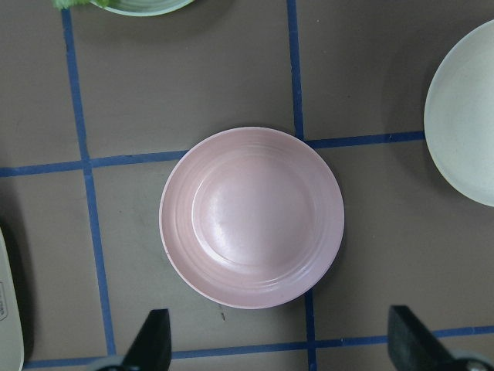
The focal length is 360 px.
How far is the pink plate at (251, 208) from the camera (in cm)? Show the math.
Physical size ~ 20.1 cm
Opposite edges: (160, 217), (343, 217)
Size in the image = 343 - 160 = 183 px
Distance from the camera = focal length * physical size / size in the image = 360 * 20.1 / 183 = 39.5 cm
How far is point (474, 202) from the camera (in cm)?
41.2
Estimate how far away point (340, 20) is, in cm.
38.5
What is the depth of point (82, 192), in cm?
41.0
